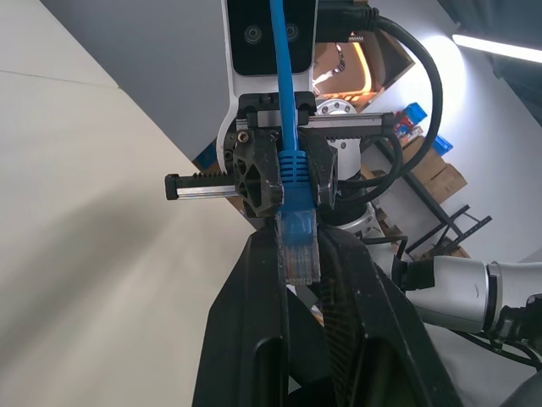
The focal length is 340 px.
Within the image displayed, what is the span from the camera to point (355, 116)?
0.520 ft

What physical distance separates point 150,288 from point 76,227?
0.268 ft

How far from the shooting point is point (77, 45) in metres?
0.584

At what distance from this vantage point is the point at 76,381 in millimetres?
196

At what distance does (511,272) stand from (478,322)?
0.054 meters

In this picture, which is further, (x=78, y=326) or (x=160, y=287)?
(x=160, y=287)

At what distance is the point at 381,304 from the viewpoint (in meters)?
0.064

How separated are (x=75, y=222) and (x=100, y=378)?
0.136m

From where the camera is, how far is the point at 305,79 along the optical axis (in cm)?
17.3

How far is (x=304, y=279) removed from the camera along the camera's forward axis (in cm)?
8.9

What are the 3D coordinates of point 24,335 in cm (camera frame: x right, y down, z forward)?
(-14.4, 7.6, 19.2)

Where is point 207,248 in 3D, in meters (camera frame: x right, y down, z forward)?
(-0.082, 0.054, 0.426)

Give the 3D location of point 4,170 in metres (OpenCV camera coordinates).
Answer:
(-0.215, -0.029, 0.265)

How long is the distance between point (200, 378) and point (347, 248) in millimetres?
42

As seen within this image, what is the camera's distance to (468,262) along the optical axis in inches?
12.25

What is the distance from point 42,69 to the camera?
1.401ft

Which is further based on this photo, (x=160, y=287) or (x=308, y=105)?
(x=160, y=287)

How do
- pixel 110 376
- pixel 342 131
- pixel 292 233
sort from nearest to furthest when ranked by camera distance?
pixel 292 233
pixel 342 131
pixel 110 376

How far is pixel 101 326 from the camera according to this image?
0.769ft

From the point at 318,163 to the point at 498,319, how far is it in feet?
0.886

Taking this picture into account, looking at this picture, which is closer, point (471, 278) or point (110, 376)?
point (110, 376)

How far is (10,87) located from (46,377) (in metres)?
0.313

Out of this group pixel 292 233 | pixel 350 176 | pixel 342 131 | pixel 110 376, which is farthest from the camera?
pixel 350 176
